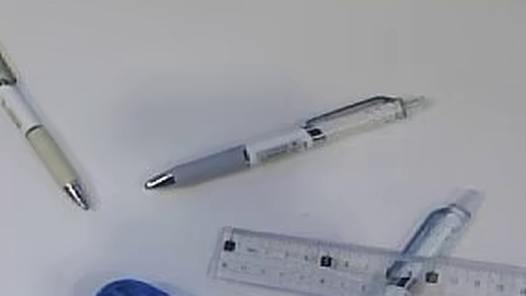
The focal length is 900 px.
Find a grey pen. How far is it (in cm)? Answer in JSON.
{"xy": [376, 113], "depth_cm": 45.9}
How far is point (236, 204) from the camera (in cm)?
46.3
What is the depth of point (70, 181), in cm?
47.4
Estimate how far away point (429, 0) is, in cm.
48.1
